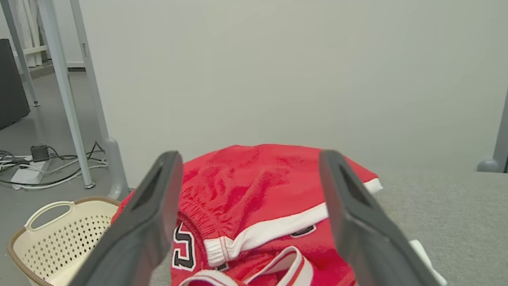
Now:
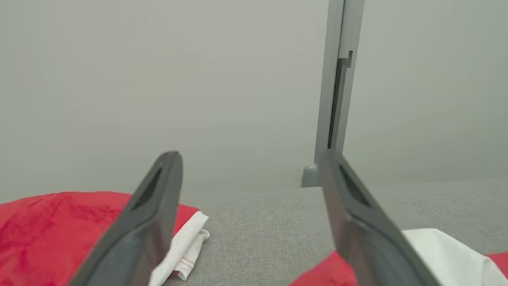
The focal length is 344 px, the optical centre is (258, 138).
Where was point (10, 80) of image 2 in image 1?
[214, 61]
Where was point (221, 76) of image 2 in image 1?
[398, 61]
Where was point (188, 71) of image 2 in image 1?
[365, 55]
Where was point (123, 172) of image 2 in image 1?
hidden
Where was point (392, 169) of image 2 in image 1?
out of view
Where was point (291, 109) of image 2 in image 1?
[470, 98]
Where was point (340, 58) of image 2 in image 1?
out of view
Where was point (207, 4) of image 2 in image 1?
out of view
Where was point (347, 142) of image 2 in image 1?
out of view
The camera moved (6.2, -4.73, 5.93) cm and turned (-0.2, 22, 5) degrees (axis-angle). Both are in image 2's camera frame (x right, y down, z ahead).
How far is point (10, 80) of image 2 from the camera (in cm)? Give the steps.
In image 1: (214, 61)
Lens distortion: too large to triangulate
Depth ≈ 63.5 cm
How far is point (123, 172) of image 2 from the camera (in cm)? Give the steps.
In image 1: hidden, so can't triangulate
Depth ≈ 74.3 cm
